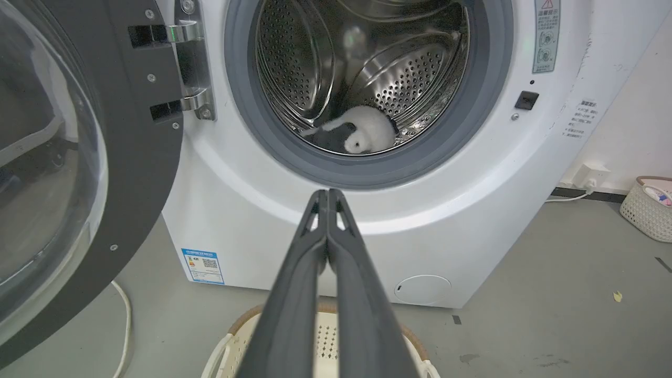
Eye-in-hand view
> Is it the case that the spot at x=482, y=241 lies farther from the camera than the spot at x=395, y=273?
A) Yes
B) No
B
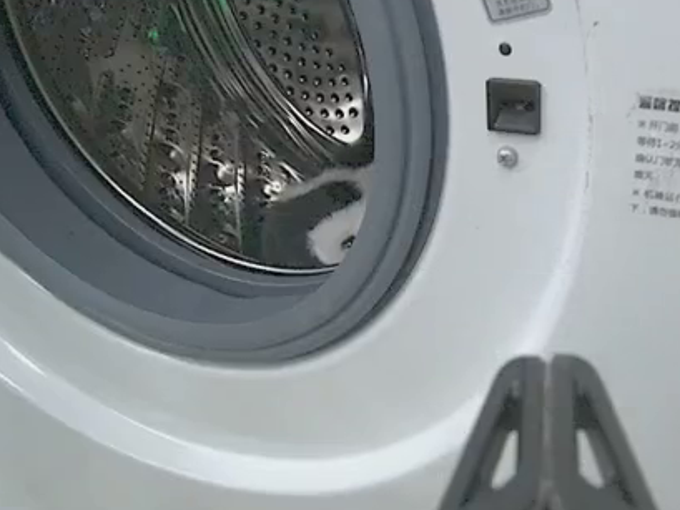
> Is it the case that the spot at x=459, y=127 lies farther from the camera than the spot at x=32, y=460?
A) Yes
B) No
B
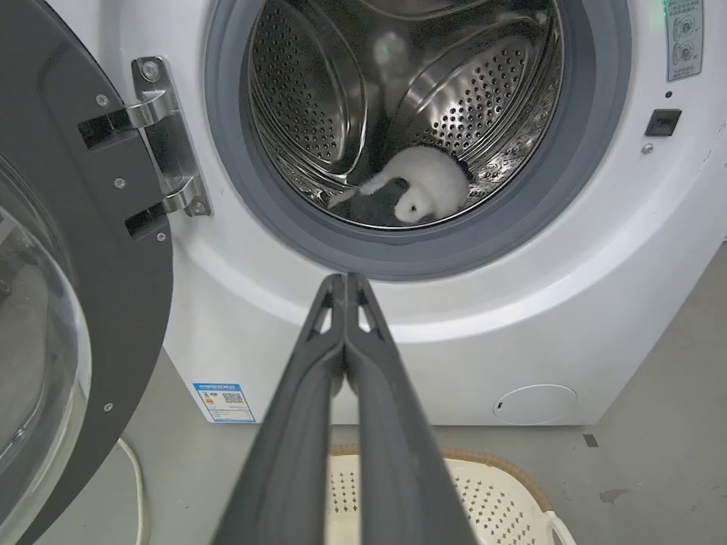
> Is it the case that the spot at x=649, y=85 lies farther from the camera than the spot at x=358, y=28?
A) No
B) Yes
A
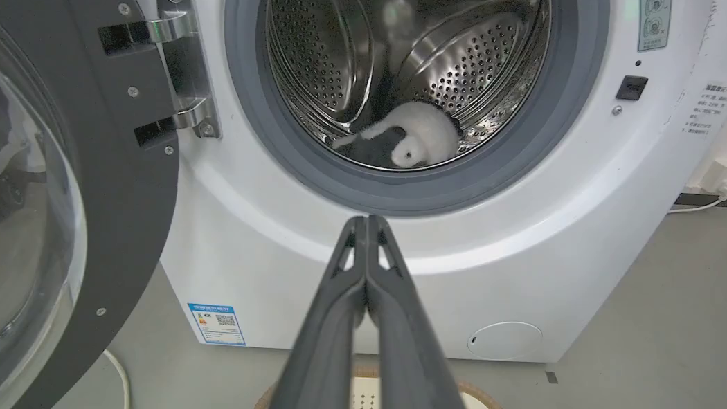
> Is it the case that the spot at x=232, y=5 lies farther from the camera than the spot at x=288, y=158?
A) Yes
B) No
B
